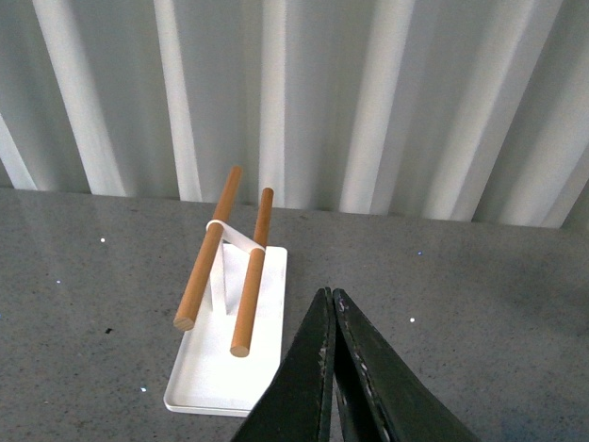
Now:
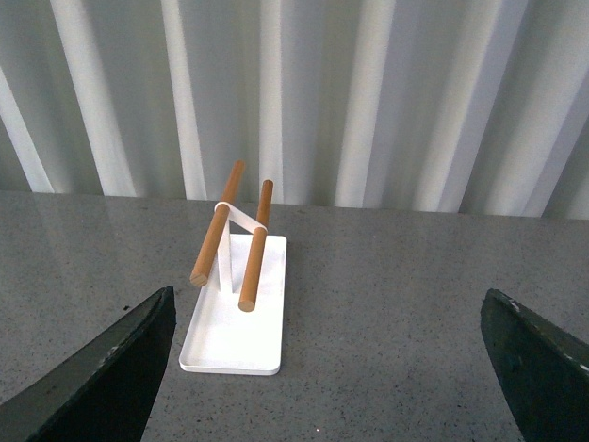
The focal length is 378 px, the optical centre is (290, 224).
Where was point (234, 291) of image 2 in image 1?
[228, 312]
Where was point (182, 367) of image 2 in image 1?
[167, 406]
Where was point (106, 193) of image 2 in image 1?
[93, 192]
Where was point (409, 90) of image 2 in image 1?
[426, 88]
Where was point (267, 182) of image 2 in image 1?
[266, 191]
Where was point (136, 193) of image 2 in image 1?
[125, 193]
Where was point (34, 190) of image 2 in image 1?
[16, 187]
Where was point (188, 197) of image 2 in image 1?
[182, 198]
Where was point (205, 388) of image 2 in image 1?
[192, 433]
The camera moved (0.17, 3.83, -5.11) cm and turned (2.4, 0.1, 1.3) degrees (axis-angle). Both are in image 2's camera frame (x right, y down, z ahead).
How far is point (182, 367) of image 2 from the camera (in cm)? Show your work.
Same point in image 1: (167, 406)
Lens distortion: small
Without the rotation = (167, 406) rotated by (-2.4, -0.1, -1.3) degrees = (168, 429)
Shift in y = 429 − 367 = 62 px
Pixels from centre = 429 − 224 = 205 px
Depth = (focal length × move down − pixels from centre × move ahead) ÷ shift = (378 × 3.83 − 205 × (-5.11)) ÷ 62 = (1447.74 − (-1047.55)) ÷ 62 = 2495.29 ÷ 62 = 40.2 cm
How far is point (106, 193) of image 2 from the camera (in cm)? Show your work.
Same point in image 1: (93, 192)
Lens distortion: small
Without the rotation = (93, 192) rotated by (-2.4, -0.1, -1.3) degrees = (92, 212)
Shift in y = 212 − 193 = 19 px
Pixels from centre = 212 − 224 = -12 px
Depth = (focal length × move down − pixels from centre × move ahead) ÷ shift = (378 × 3.83 − (-12) × (-5.11)) ÷ 19 = (1447.74 − 61.32) ÷ 19 = 1386.42 ÷ 19 = 73.0 cm
